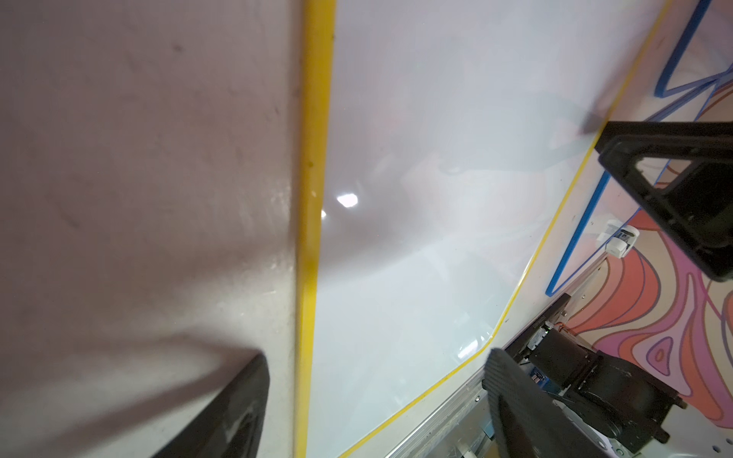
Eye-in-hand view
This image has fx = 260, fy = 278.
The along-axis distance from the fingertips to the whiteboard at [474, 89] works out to 1.3 inches.
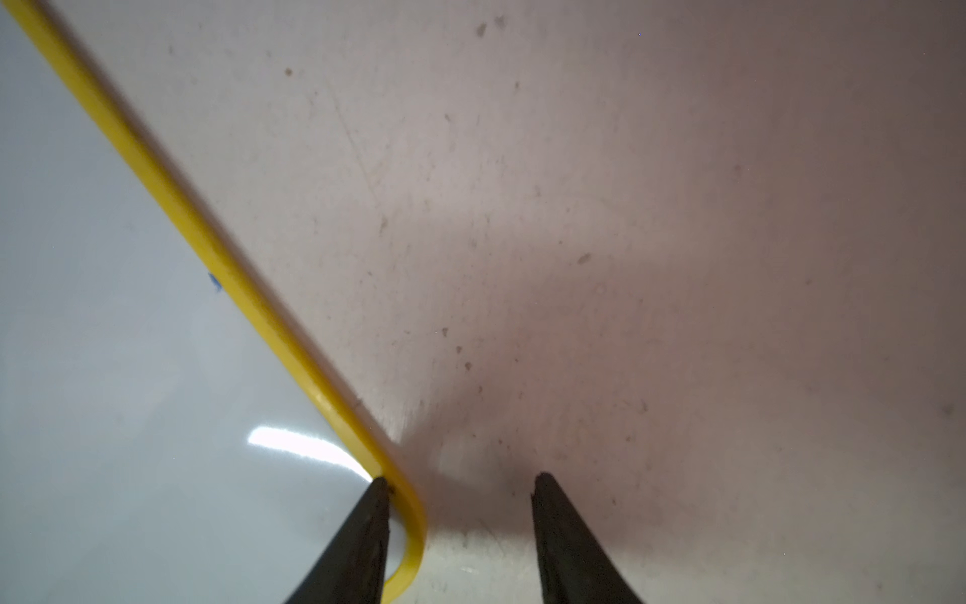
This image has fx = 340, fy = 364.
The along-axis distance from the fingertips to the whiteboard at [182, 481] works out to 0.3 inches.
